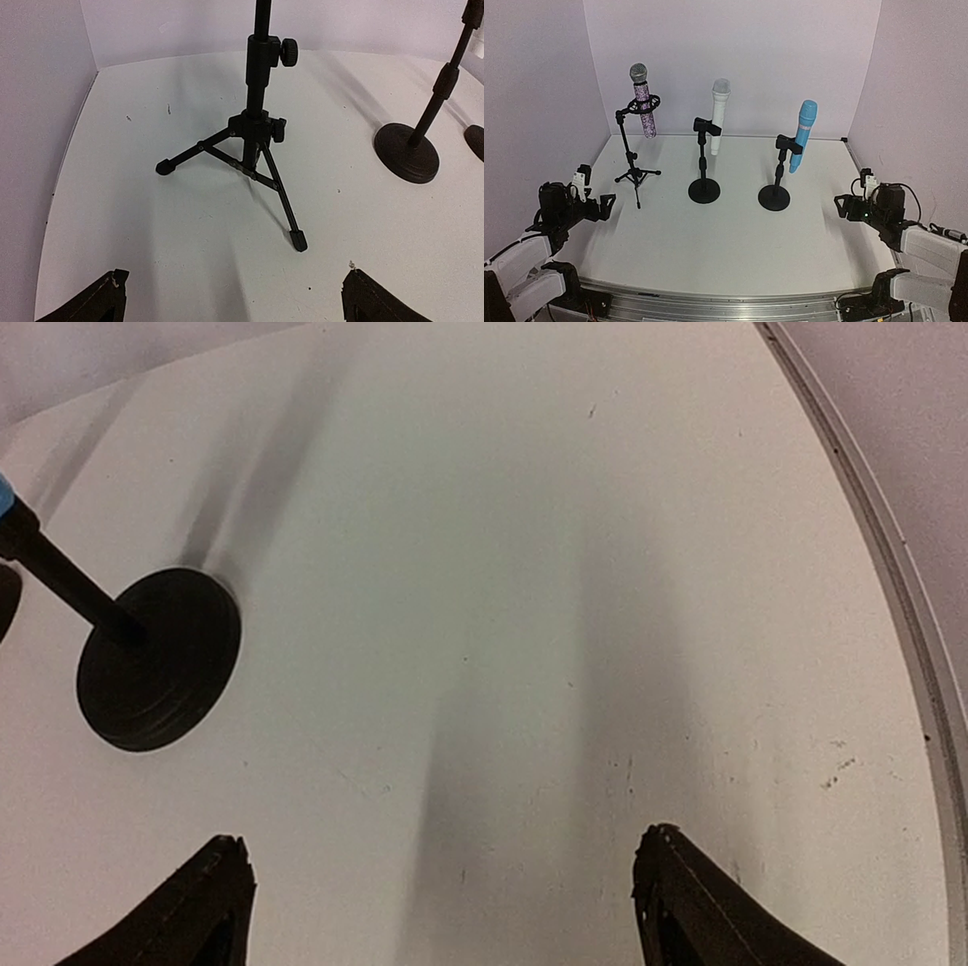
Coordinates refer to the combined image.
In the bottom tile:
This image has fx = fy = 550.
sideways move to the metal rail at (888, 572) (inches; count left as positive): -8.8
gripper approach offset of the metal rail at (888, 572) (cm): 13.1
